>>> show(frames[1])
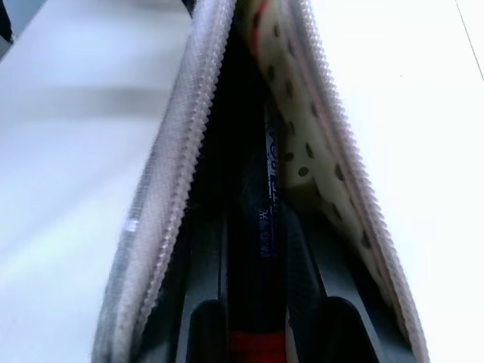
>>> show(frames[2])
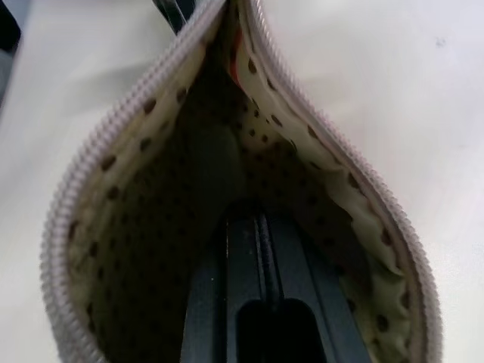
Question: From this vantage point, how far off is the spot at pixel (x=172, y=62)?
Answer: About 61 mm.

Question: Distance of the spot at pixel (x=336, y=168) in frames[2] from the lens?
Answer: About 66 mm.

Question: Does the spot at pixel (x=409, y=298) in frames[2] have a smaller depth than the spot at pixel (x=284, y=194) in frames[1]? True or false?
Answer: True.

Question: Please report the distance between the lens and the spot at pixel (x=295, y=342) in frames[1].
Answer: About 66 mm.

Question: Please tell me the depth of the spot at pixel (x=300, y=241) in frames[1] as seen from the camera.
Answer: About 66 mm.

